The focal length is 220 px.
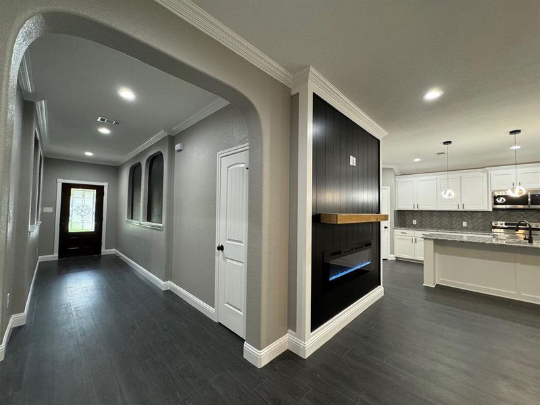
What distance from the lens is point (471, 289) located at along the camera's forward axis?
12.8ft

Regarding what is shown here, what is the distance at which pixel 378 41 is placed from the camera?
70.7 inches

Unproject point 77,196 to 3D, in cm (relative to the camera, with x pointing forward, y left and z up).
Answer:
(646, 554, 17)

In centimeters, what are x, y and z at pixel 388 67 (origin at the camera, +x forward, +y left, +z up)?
(211, -112, 128)

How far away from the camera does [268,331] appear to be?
2.11m

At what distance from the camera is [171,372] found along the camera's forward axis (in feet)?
6.35

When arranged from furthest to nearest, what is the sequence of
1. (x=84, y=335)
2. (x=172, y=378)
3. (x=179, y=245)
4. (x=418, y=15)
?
(x=179, y=245) > (x=84, y=335) > (x=172, y=378) > (x=418, y=15)

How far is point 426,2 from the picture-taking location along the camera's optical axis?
4.81ft

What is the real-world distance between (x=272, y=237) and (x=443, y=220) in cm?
671

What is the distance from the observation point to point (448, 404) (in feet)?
5.36

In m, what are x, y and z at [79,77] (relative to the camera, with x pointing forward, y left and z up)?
(2.42, 2.06, 1.35)

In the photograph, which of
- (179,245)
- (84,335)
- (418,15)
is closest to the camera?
(418,15)

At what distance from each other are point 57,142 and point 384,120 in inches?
253

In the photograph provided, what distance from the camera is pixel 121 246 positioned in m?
6.30

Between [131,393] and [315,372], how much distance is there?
1485 millimetres

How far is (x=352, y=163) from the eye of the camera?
308 cm

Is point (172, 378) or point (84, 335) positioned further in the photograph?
point (84, 335)

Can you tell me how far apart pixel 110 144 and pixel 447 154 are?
742 centimetres

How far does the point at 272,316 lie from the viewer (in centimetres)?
215

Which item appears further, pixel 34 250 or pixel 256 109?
pixel 34 250

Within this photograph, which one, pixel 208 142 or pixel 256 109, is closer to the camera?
pixel 256 109

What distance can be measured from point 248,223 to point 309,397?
57.7 inches

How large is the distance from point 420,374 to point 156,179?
5112 millimetres
